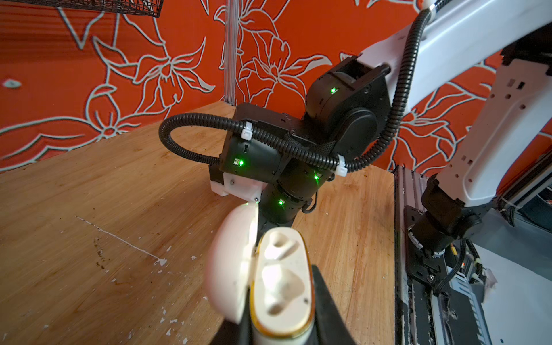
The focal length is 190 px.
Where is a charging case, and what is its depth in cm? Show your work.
Pixel: (271, 270)
Endpoints: (204, 273), (311, 273)
Size in pixels = 311 − 204 = 107 px
True size ≈ 3.7 cm
Depth = focal length × true size ÷ size in pixels = 190 × 3.7 ÷ 107 = 6.6 cm
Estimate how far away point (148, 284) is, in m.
0.27
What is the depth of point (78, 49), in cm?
40.1
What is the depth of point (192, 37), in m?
0.62
